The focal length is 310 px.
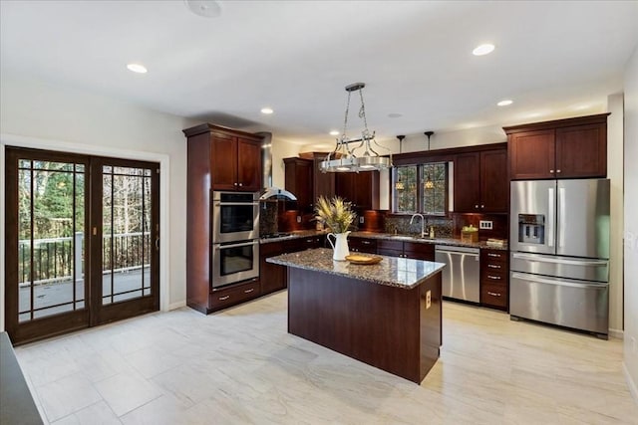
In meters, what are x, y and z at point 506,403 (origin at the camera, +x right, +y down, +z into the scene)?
(1.41, 1.43, 2.35)

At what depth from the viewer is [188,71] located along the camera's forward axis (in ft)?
9.71

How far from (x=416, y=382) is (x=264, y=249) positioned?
3.00 metres

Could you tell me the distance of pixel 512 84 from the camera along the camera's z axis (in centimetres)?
325

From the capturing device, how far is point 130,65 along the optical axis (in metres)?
2.83

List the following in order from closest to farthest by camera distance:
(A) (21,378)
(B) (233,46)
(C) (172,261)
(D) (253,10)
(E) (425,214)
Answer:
(A) (21,378), (D) (253,10), (B) (233,46), (C) (172,261), (E) (425,214)

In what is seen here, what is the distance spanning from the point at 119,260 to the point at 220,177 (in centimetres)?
165

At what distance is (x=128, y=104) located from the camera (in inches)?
153

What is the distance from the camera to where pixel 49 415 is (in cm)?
222

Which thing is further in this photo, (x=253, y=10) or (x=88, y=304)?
(x=88, y=304)

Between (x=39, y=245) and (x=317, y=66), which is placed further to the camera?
(x=39, y=245)

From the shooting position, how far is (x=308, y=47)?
2.49 meters

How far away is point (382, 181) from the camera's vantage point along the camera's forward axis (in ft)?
19.4

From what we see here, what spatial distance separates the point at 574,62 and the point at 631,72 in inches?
16.4

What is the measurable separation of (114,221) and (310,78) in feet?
9.80

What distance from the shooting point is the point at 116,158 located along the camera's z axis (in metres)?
3.89

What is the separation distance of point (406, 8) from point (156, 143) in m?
3.50

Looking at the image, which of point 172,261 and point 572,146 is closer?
point 572,146

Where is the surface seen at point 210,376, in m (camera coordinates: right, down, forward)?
(-0.94, 1.42, 2.71)

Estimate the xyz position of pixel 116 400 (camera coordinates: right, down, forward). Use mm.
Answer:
(-1541, 1431, 2381)

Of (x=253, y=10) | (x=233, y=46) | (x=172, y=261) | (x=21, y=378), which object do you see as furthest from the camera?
(x=172, y=261)

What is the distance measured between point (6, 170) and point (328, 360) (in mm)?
3695

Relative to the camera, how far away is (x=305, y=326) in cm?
343
